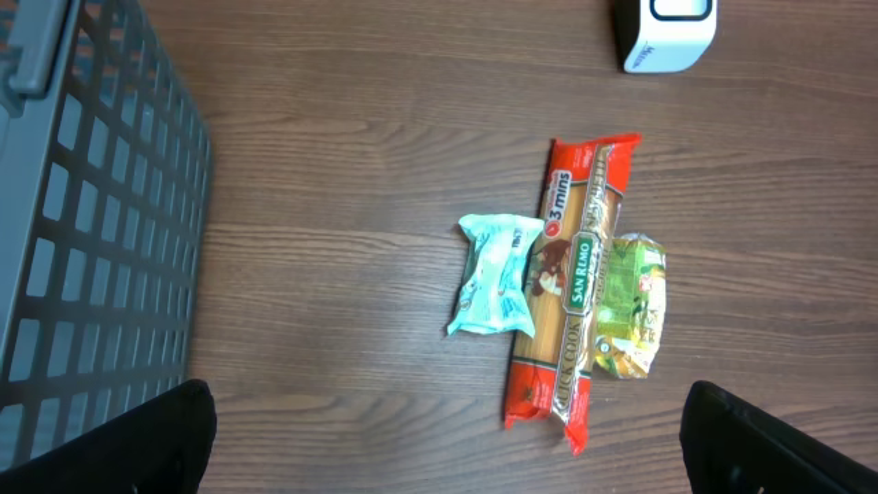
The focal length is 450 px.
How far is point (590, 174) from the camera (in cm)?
44.5
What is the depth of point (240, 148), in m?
0.47
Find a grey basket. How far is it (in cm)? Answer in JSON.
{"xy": [107, 169], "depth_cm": 25.8}
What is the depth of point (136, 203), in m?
0.30
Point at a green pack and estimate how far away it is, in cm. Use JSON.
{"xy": [491, 303], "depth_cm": 42.1}
